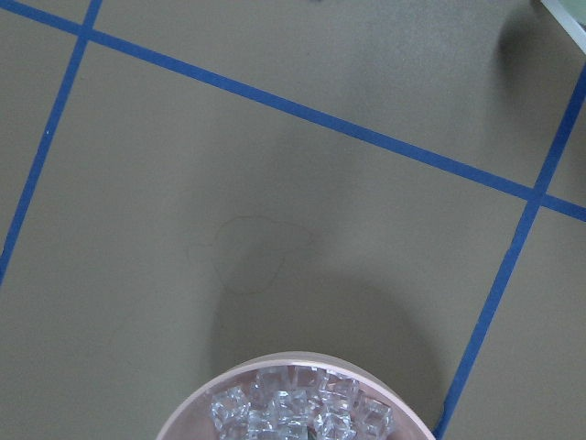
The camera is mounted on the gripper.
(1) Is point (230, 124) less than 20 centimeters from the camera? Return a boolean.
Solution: False
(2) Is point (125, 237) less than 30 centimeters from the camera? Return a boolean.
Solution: False
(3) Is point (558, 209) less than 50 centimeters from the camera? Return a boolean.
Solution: True
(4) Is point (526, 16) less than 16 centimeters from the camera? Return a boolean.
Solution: False
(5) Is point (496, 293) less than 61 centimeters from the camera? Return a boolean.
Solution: True
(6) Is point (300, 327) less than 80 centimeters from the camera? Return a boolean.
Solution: True
